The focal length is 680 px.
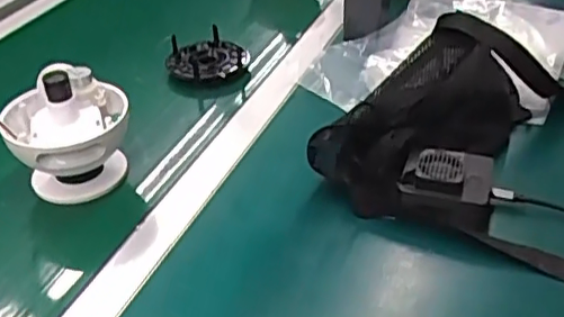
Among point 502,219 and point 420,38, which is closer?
point 502,219

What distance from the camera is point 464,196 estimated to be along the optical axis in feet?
1.896

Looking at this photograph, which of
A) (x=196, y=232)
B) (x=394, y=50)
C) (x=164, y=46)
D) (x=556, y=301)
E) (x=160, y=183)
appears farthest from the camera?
(x=164, y=46)

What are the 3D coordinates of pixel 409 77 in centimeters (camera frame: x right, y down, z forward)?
(15.1, -9.7, 80.4)

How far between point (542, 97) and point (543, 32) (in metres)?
0.172

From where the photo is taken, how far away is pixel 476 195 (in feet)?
1.914

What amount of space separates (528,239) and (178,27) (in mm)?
622

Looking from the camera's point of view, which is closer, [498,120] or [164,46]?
[498,120]

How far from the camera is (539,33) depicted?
86.8cm

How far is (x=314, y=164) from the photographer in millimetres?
613

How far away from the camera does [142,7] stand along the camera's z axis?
1.006 meters

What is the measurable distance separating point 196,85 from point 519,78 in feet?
1.152

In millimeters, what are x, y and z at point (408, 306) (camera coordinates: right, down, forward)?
(98, 115, 528)

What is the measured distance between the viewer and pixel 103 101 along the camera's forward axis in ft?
2.086

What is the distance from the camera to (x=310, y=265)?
564 mm

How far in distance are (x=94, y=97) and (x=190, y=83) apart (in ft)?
0.547

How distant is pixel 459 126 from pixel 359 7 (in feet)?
0.620

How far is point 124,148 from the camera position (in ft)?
2.246

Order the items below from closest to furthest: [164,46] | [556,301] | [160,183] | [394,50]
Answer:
[556,301] < [160,183] < [394,50] < [164,46]

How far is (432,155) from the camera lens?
0.595 m

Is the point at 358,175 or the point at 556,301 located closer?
the point at 556,301

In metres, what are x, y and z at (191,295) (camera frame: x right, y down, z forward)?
(-0.071, 0.109, 0.536)

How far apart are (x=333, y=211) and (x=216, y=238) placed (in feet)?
0.348
